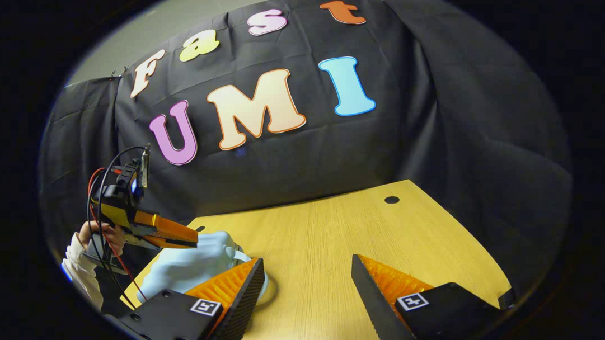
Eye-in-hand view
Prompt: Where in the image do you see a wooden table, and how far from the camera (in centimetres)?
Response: (339, 229), 56.5 cm

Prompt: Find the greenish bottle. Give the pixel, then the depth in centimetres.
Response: I don't see the greenish bottle anywhere in the frame.

